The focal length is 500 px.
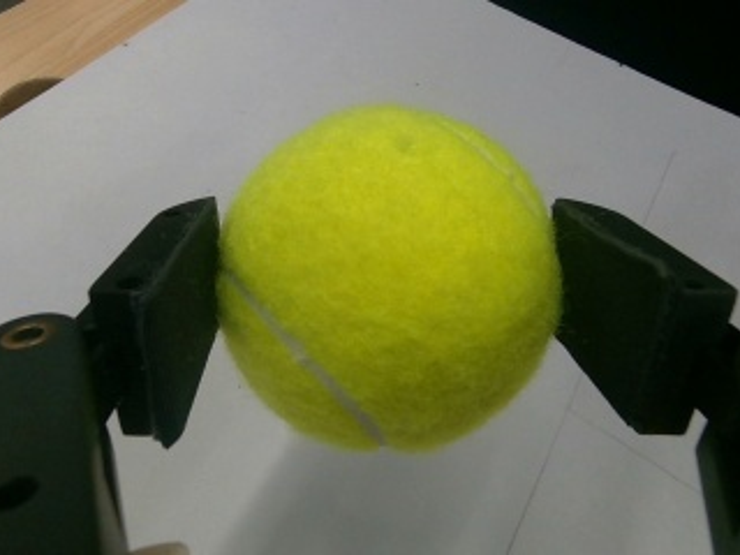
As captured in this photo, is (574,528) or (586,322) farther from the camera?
(574,528)

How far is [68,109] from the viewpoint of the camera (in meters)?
0.256

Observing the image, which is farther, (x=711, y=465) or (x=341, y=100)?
(x=341, y=100)

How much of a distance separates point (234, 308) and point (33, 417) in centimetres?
3.0

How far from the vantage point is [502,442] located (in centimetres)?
20.2

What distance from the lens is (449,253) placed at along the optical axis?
67 mm

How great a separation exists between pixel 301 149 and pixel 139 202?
0.619 feet

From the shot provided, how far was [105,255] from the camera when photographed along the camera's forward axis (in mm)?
216

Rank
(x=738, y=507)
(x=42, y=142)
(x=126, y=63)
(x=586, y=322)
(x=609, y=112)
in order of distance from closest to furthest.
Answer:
(x=738, y=507)
(x=586, y=322)
(x=42, y=142)
(x=126, y=63)
(x=609, y=112)

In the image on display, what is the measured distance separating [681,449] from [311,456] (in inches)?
6.04

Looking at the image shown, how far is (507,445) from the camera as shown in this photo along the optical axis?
0.202 meters

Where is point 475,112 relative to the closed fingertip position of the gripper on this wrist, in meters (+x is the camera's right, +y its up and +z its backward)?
(0.062, 0.093, -0.192)

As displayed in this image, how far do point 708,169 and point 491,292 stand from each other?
30.2 centimetres

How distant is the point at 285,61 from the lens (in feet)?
0.984

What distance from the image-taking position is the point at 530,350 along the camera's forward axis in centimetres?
7.9

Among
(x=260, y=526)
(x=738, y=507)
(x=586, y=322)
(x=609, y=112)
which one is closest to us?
(x=738, y=507)

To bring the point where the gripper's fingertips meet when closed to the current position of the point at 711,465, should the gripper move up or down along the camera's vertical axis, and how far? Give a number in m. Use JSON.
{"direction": "down", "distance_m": 0.032}

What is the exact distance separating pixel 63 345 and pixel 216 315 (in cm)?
3.2

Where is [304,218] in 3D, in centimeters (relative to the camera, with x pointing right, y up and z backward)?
(-0.9, 0.8, -6.8)

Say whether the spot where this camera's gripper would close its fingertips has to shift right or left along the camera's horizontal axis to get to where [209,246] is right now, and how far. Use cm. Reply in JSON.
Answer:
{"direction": "left", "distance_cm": 3.1}

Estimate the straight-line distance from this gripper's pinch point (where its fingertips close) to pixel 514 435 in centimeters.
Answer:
13.1

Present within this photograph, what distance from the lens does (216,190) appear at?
24.3 centimetres

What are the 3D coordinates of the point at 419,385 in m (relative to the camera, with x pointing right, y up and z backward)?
(0.007, -0.015, -0.069)

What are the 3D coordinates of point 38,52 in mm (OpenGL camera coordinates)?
(-207, 141, -303)

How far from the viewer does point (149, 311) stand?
0.070 m

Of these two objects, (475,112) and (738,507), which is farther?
(475,112)

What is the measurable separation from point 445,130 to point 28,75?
1.061ft
